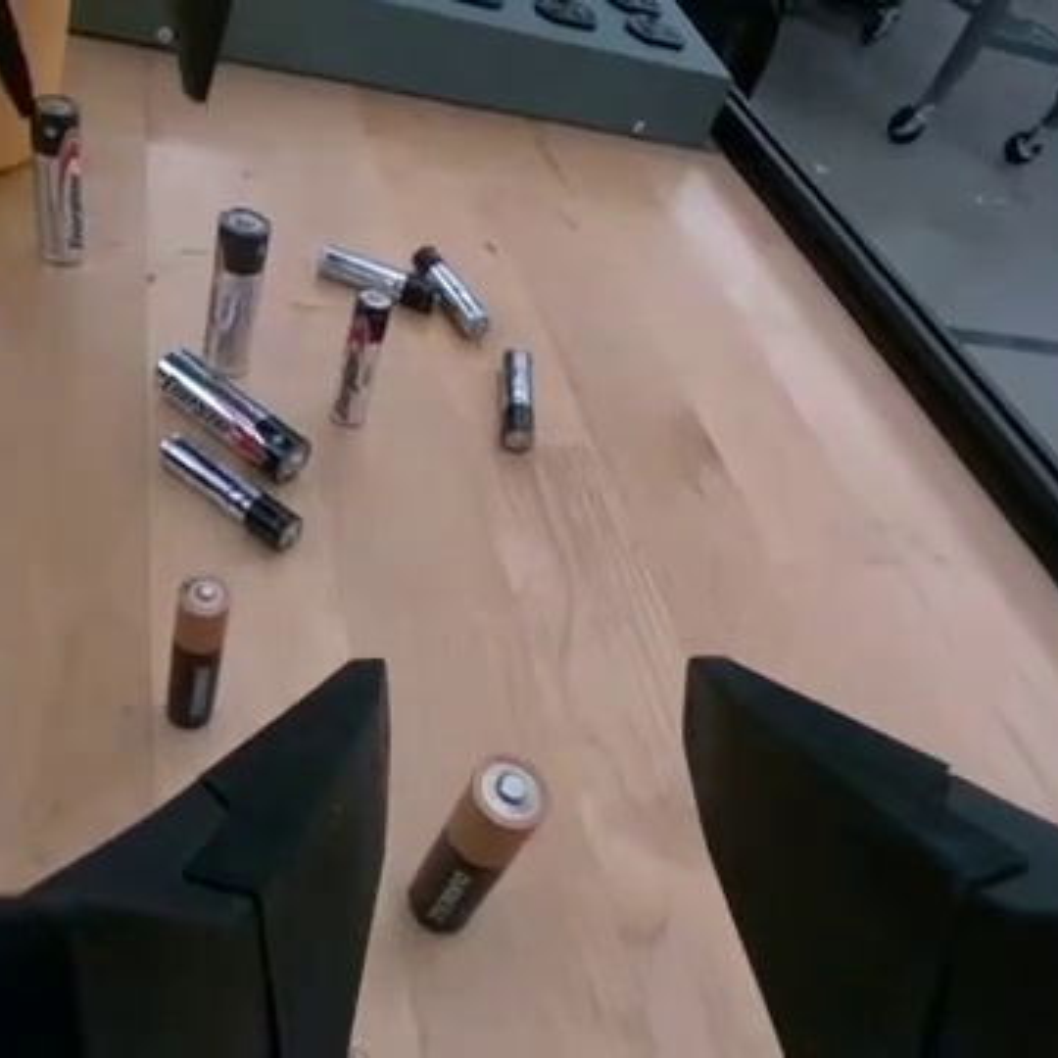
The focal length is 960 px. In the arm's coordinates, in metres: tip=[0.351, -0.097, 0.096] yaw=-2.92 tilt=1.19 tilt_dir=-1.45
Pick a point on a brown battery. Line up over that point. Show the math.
Brown battery: pixel (495, 818)
Where the gripper would land: (364, 1018)
Gap right in the picture ≈ 0.012 m
Gap up in the picture ≈ 0.017 m
Picture right, in the arm's axes = (cos(yaw), sin(yaw)) = (cos(-2.92), sin(-2.92)) = (-0.976, -0.220)
Picture up, in the arm's axes = (-sin(yaw), cos(yaw)) = (0.220, -0.976)
Move = gap right · picture right + gap up · picture up = 0.012 · (-0.976, -0.220) + 0.017 · (0.220, -0.976) = (-0.008, -0.019) m
New position = tip + move = (0.351, -0.097) + (-0.008, -0.019) = (0.343, -0.116) m
Length of the move = √((-0.008)² + (-0.019)²) = 0.021 m
Lined up before the move (within 0.02 m)? 0.021 ≥ 0.02, so no
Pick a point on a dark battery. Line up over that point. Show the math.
Dark battery: pixel (210, 398)
Where the gripper would land: (364, 1018)
Gap right in the picture ≈ -0.057 m
Gap up in the picture ≈ 0.151 m
Picture right, in the arm's axes = (cos(yaw), sin(yaw)) = (cos(-2.92), sin(-2.92)) = (-0.976, -0.220)
Picture up, in the arm's axes = (-sin(yaw), cos(yaw)) = (0.220, -0.976)
Move = gap right · picture right + gap up · picture up = -0.057 · (-0.976, -0.220) + 0.151 · (0.220, -0.976) = (0.089, -0.135) m
New position = tip + move = (0.351, -0.097) + (0.089, -0.135) = (0.440, -0.232) m
Length of the move = √(0.089² + (-0.135)²) = 0.162 m
Lined up before the move (within 0.02 m)? 0.162 ≥ 0.02, so no
